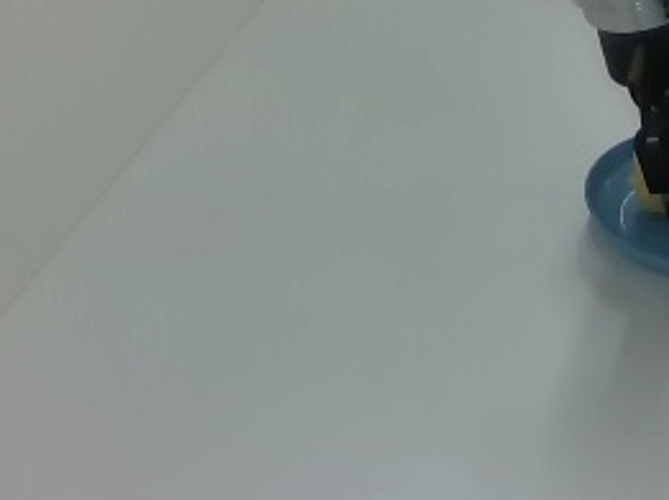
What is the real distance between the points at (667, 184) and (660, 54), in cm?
10.3
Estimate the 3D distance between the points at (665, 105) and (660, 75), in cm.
2.6
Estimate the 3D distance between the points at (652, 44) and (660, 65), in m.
0.018
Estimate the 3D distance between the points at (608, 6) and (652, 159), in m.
0.120
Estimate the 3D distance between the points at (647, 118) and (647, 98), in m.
0.016
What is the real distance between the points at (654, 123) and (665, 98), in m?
0.020
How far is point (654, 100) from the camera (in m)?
1.123
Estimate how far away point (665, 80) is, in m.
1.111
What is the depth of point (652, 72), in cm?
110.9
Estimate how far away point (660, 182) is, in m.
1.148
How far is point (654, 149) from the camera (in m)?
1.115
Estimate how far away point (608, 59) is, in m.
1.128
